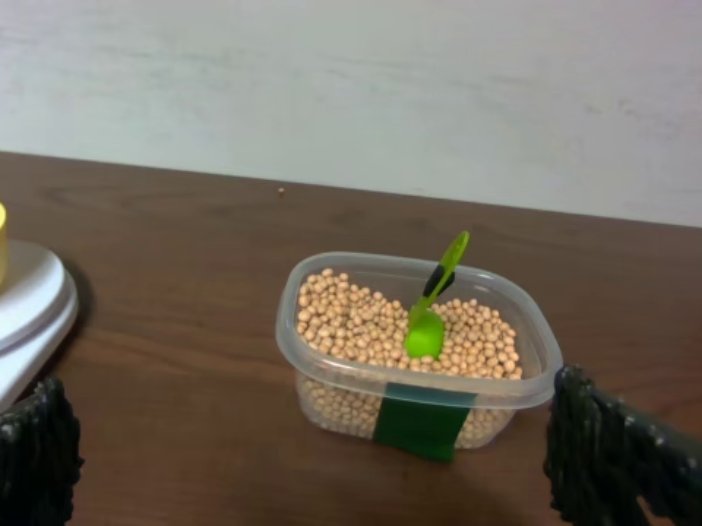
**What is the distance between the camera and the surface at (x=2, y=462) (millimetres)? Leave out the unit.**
70

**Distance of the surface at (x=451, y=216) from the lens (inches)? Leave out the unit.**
22.6

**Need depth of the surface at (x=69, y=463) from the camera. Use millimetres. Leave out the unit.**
89

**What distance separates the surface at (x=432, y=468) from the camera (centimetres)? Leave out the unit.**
28.1

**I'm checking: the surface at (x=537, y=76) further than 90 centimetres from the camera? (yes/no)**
no

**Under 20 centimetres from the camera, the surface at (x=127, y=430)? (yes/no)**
no

